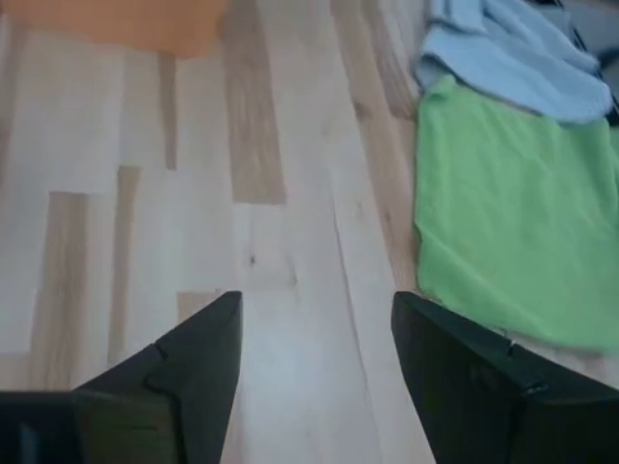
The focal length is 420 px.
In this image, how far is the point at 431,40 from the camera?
515mm

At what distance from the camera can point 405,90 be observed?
47.8 centimetres

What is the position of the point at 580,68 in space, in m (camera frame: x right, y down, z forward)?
(0.370, -0.223, 0.598)

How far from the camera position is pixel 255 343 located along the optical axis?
28.8 cm

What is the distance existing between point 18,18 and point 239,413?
35.2cm

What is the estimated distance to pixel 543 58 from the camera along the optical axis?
23.05 inches

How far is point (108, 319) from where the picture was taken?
0.849ft

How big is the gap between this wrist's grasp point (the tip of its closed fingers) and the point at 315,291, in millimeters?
216

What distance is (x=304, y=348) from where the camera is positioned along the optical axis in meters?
0.301

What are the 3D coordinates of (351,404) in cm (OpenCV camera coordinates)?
(2.9, 12.1, 29.6)

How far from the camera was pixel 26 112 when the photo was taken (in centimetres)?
29.7

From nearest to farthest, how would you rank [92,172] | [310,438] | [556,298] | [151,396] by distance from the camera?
[151,396] → [310,438] → [92,172] → [556,298]

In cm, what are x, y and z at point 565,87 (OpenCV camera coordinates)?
(34.0, -19.4, 58.2)

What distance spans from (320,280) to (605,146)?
17.18 inches

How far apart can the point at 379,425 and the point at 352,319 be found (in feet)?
0.253

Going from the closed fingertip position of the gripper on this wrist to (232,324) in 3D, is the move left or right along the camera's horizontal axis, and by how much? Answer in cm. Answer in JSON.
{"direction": "left", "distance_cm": 1.9}

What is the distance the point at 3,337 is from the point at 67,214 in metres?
0.088

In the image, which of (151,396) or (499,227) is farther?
(499,227)

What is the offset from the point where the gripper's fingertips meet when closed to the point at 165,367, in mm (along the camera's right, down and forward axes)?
(-25, 2, -46)

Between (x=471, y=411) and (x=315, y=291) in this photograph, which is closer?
(x=471, y=411)

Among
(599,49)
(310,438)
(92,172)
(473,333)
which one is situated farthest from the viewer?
(599,49)

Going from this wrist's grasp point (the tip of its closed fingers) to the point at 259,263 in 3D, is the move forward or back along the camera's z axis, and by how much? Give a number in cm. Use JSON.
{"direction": "forward", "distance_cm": 20.7}

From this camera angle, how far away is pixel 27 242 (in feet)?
0.851

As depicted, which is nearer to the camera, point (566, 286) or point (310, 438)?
point (310, 438)

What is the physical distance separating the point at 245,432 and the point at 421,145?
320 millimetres

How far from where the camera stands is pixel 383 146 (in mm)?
424

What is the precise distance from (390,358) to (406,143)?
224 millimetres
